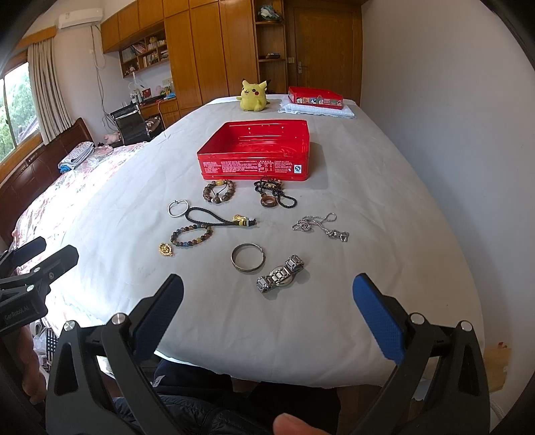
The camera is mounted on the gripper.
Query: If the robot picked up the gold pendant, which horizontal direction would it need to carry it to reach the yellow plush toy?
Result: right
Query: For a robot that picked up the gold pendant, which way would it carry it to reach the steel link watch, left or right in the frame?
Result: right
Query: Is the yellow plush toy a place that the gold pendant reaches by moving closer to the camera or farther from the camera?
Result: farther
